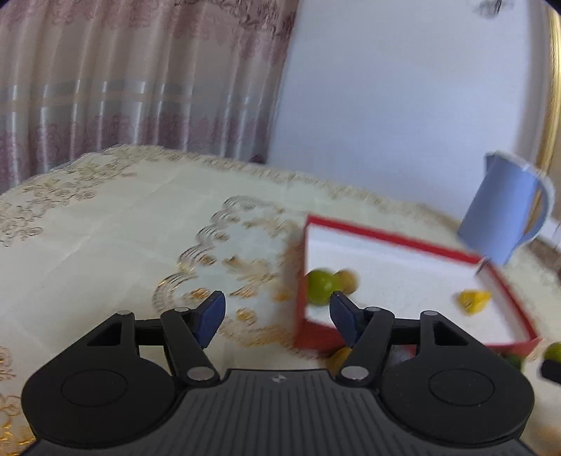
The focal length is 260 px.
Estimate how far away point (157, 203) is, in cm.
35.4
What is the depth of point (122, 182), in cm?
39.3
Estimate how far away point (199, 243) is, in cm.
29.2
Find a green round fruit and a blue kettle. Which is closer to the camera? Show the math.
Green round fruit: pixel (324, 282), depth ≈ 22.5 cm
Blue kettle: pixel (495, 220), depth ≈ 41.8 cm
Compare the depths: 22.5 < 41.8
Answer: green round fruit
